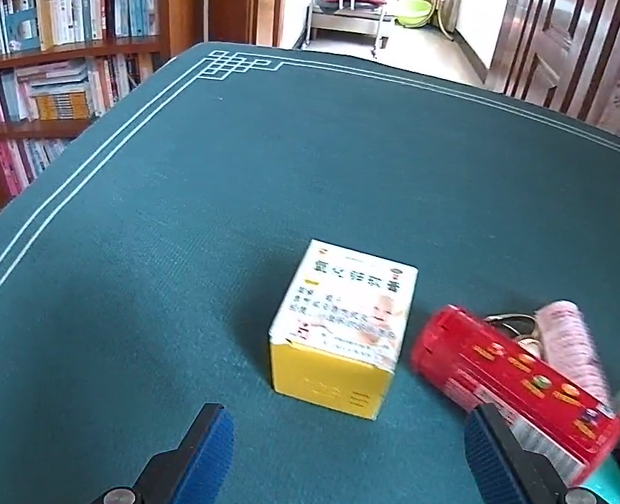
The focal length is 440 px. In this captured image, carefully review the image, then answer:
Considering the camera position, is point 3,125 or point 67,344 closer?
point 67,344

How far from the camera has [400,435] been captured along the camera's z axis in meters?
0.169

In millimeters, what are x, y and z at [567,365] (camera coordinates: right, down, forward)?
(116, 49, 169)

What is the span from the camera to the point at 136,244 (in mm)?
239

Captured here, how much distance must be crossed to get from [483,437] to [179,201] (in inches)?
8.85

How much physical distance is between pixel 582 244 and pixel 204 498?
0.280 m

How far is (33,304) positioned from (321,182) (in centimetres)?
19.0

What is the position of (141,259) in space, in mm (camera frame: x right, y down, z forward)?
(-93, 3, 231)

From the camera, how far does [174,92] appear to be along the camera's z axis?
372 millimetres

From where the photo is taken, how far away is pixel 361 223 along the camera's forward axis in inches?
10.18

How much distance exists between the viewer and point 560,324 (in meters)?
0.184

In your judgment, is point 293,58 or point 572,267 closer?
point 572,267

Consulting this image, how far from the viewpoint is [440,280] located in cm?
23.1

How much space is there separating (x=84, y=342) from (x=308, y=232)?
0.135 metres

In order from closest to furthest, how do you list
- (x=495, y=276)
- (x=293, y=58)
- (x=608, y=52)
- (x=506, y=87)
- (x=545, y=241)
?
(x=495, y=276), (x=545, y=241), (x=293, y=58), (x=608, y=52), (x=506, y=87)

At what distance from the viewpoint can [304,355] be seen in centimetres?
15.0

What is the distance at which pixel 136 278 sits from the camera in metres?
0.222

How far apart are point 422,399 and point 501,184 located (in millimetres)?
187

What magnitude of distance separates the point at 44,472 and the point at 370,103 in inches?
13.91

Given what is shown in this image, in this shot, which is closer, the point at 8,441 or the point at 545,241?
the point at 8,441

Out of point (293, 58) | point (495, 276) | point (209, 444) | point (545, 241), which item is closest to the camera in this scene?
point (209, 444)

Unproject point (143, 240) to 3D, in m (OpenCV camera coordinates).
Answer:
(-0.095, -0.008, 0.241)

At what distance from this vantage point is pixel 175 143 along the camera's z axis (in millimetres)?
312
